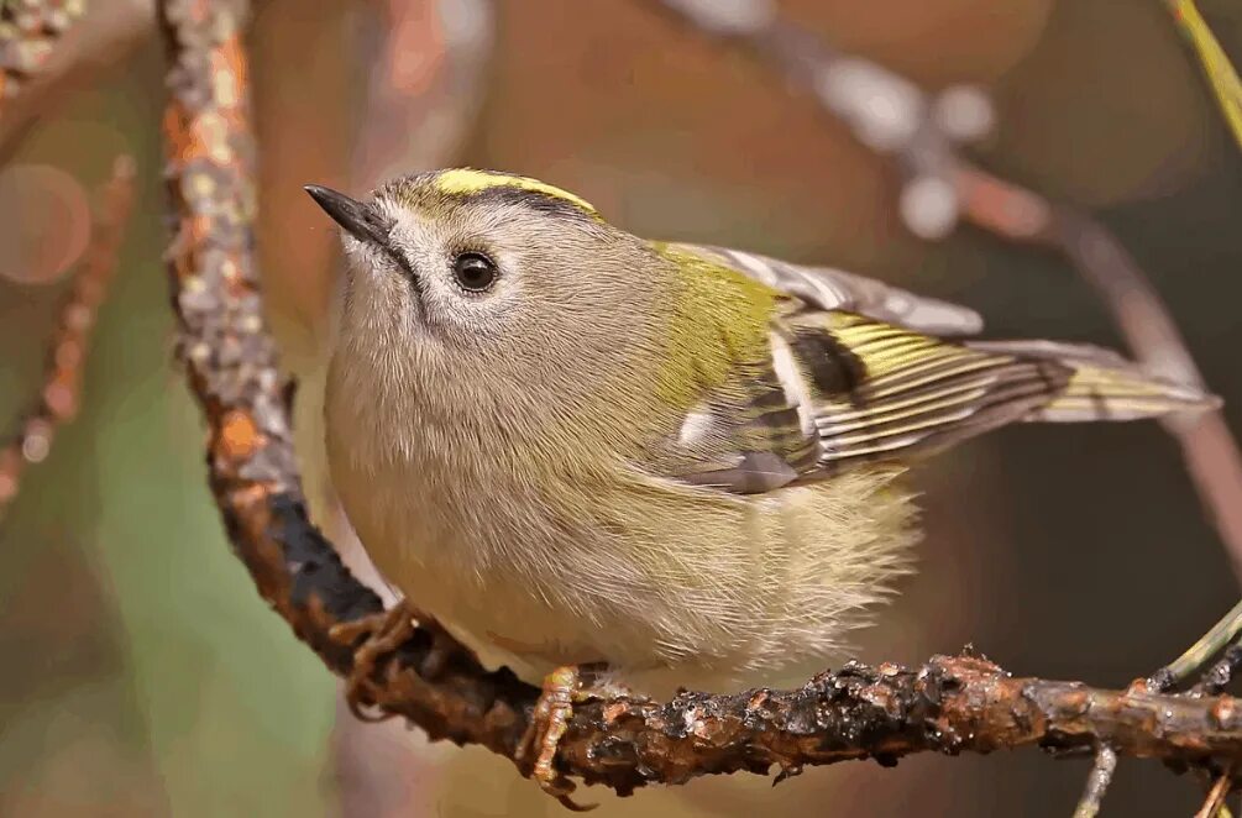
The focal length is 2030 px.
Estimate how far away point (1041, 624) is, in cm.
26.8
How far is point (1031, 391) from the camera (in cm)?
20.6
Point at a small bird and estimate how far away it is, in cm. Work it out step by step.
Position in the image: (649, 430)
Edges: (325, 398), (1214, 404)
Span in the image = √((1214 − 325)² + (404 − 398)²) = 889 px
Physical span ≈ 7.8 cm
Depth = focal length × physical span / span in the image = 2030 × 7.8 / 889 = 17.8 cm
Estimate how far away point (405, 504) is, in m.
0.17
